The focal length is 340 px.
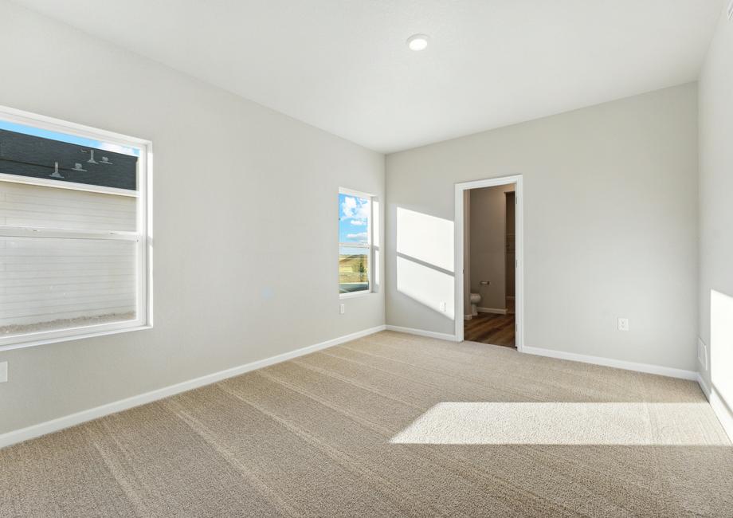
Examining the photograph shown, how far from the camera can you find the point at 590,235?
3.61 meters

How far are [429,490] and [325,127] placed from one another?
378cm

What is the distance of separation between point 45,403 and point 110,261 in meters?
1.00

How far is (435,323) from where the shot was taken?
4785 mm

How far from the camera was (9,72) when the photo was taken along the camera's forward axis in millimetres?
2113

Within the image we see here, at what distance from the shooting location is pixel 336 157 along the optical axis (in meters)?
4.45

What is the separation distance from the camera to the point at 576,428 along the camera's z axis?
2270 millimetres

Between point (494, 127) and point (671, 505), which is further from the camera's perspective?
point (494, 127)

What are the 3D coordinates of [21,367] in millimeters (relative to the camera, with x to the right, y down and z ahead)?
(-2153, 680, 2150)

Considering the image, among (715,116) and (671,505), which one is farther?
(715,116)

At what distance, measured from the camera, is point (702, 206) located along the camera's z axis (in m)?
2.93

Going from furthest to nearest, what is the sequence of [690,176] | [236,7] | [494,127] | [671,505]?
1. [494,127]
2. [690,176]
3. [236,7]
4. [671,505]

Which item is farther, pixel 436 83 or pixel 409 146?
pixel 409 146

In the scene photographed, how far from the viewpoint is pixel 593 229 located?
359 centimetres

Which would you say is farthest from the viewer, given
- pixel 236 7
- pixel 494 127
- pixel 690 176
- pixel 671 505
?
pixel 494 127

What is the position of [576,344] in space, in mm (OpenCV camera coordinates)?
(2252, 919, 3691)

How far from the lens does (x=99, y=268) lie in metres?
2.56

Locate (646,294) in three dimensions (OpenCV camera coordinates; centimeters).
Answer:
(270, 34, 331)

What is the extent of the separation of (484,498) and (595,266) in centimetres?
288

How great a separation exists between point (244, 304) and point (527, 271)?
10.3 feet

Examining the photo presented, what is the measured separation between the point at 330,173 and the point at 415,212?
137cm

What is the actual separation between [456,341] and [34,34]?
15.8ft

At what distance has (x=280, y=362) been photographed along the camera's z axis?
3.69 m
